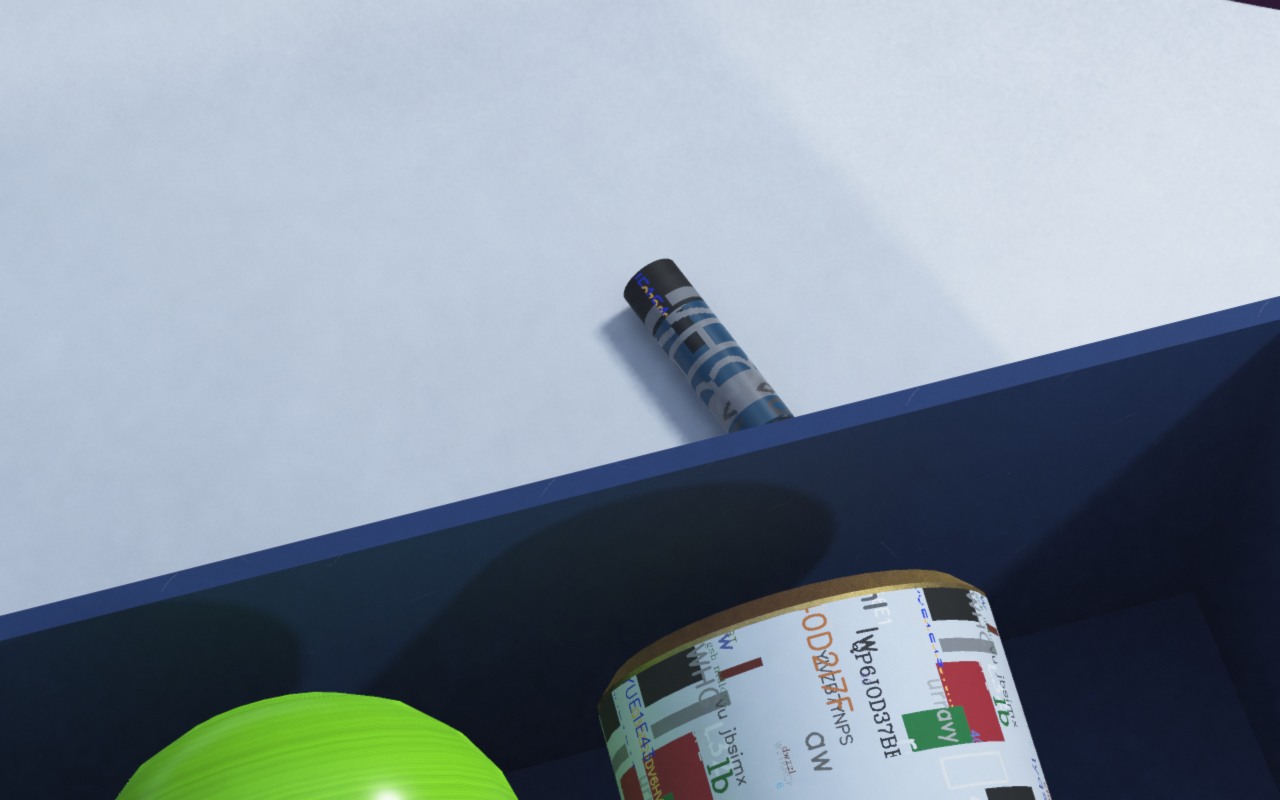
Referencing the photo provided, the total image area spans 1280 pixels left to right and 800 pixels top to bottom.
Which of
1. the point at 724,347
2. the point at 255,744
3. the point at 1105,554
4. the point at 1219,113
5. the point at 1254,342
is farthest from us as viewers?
the point at 1219,113

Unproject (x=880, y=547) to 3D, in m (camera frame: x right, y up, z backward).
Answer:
(0.048, -0.030, -0.622)

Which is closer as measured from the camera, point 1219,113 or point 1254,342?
point 1254,342

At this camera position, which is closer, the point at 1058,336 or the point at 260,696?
the point at 260,696

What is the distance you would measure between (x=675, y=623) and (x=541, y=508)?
0.069 meters

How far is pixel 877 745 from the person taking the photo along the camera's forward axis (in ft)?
1.725

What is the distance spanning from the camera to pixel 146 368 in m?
0.716

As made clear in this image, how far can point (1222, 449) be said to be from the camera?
629mm

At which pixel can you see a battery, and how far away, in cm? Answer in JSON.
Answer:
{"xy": [702, 348], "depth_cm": 70.5}

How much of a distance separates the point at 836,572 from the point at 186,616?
0.138 metres

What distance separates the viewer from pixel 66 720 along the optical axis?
582 mm

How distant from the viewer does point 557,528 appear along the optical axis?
0.574 metres

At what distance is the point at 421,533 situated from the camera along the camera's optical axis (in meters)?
0.561

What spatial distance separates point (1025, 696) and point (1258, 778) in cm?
5.2

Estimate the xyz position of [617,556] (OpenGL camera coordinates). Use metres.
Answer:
(-0.004, -0.030, -0.591)

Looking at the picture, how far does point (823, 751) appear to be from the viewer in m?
0.525

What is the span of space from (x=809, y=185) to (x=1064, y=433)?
0.160m

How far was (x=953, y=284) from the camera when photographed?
0.731 metres
